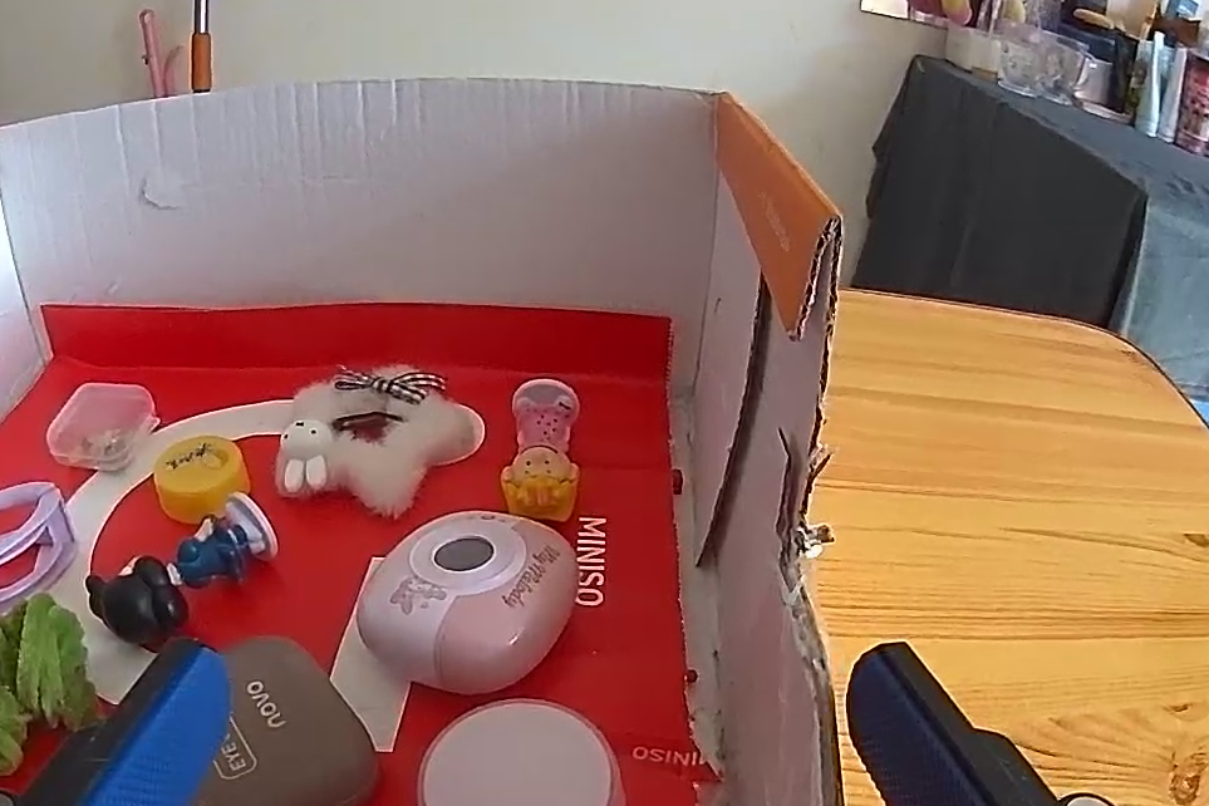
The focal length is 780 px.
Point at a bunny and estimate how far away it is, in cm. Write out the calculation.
Position in the image: (369, 438)
Edge pixels: (288, 418), (467, 457)
Size in pixels = sqrt((467 - 288)^2 + (457 - 418)^2) = 183 px
Real size ≈ 5.7 cm
Depth = focal length * real size / size in pixels = 780 * 5.7 / 183 = 24.3 cm
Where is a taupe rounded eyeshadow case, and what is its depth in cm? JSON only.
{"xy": [278, 758], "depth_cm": 13.3}
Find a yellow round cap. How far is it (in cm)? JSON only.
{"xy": [200, 476], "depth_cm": 21.6}
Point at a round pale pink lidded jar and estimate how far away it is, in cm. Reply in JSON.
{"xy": [522, 789], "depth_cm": 13.4}
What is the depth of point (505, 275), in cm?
25.8
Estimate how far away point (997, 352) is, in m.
0.326
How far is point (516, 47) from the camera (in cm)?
112.0
